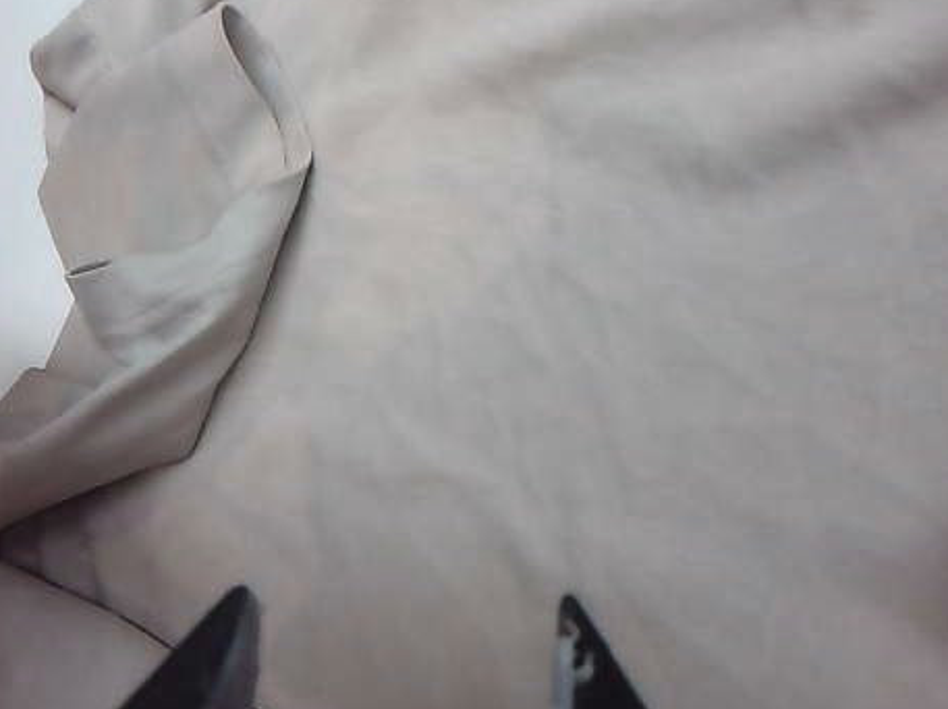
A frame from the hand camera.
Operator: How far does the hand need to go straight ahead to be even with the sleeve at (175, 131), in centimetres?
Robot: 21.5 centimetres.
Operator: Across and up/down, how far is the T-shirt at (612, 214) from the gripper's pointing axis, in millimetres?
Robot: Right by 36 millimetres, then down by 29 millimetres.
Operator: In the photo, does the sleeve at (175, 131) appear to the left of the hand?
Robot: Yes.
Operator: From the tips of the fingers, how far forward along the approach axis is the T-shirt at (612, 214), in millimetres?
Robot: 134 millimetres.
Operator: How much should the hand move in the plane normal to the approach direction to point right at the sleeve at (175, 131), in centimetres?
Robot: Left by 9.7 centimetres, then down by 4.6 centimetres.
